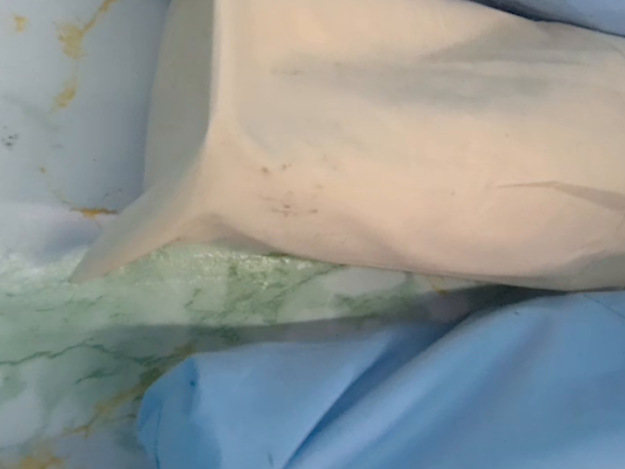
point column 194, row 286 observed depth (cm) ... 13.7
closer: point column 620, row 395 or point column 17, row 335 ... point column 17, row 335
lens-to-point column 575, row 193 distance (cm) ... 15.0
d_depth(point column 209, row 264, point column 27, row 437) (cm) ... 2.6
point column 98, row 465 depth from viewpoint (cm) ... 12.3
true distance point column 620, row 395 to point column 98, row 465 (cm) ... 12.4
